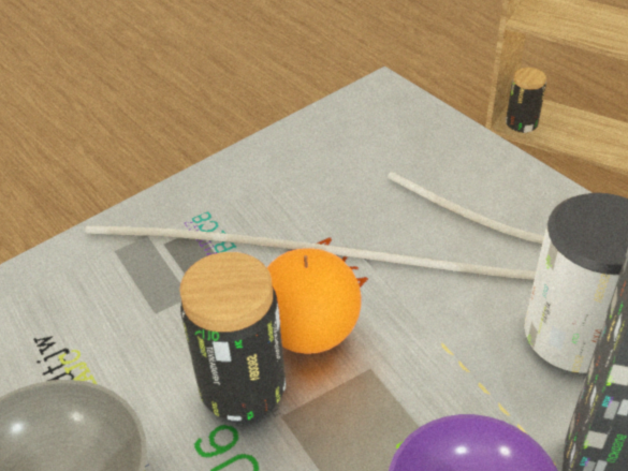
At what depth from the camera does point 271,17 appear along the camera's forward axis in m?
2.74

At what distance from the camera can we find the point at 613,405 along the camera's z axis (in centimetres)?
42.4

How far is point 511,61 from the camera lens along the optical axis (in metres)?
2.22

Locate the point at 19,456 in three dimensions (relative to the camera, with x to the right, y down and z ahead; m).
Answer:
(-0.191, 0.144, 0.548)

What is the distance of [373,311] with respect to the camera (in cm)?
63.3

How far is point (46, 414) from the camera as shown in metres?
0.56

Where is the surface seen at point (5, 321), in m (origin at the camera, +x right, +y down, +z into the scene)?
(-0.232, 0.065, 0.639)

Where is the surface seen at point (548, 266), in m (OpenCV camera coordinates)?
(0.152, 0.020, 0.545)

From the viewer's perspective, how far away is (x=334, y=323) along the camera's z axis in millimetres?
568

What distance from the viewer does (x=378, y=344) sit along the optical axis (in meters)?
0.61

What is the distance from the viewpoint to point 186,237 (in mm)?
695

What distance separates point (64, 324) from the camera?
0.64 metres
